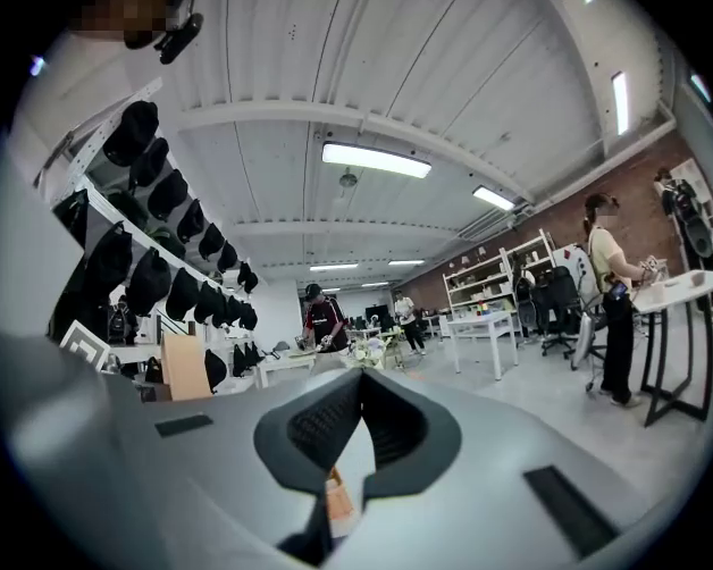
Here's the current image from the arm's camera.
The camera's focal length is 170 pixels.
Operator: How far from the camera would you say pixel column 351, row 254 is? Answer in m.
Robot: 4.614 m
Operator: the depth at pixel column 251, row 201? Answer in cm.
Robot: 211.9 cm
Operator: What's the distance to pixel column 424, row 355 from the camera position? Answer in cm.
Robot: 346.2 cm
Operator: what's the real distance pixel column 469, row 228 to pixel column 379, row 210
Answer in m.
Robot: 2.447 m
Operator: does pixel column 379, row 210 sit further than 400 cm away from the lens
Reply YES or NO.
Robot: NO
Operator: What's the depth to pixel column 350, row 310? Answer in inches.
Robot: 200.6 in
